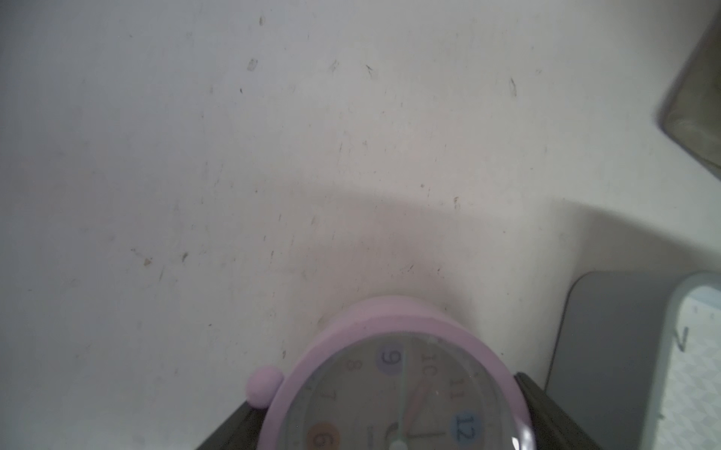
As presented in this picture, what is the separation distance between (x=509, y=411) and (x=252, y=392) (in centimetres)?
8.4

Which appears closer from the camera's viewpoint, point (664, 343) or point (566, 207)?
point (664, 343)

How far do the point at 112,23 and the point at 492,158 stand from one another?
0.675 feet

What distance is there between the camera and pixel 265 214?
0.407 feet

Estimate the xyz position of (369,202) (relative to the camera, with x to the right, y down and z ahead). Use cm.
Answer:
(-0.2, -1.5, 12.7)

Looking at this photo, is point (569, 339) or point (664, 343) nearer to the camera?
point (664, 343)

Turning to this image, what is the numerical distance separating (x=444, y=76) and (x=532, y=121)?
0.174 ft

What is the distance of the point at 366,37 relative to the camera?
0.14 metres

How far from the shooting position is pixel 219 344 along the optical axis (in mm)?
116

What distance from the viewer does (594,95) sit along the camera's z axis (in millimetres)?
141

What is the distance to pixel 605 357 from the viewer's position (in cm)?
10.4

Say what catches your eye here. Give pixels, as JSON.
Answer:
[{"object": "round pink alarm clock", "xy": [393, 389]}]

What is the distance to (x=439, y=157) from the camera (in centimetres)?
13.1

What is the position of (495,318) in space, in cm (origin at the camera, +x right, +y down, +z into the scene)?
(5.9, 3.8, 12.4)

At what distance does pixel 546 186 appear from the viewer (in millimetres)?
133

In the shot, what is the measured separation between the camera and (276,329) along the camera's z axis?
0.385ft

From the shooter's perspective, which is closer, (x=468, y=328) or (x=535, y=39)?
(x=468, y=328)
